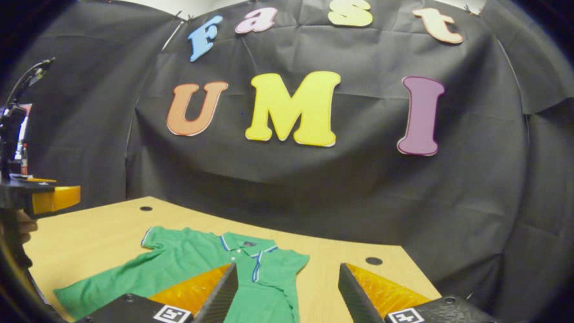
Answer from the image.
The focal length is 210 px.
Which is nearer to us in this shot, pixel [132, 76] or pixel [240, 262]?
pixel [240, 262]

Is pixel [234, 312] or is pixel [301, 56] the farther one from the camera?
pixel [301, 56]

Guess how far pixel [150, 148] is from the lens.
914 millimetres

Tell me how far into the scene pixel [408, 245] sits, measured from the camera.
602 millimetres

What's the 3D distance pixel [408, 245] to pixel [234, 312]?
628 millimetres

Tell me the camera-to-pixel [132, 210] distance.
663 millimetres

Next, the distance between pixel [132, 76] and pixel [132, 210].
799 millimetres

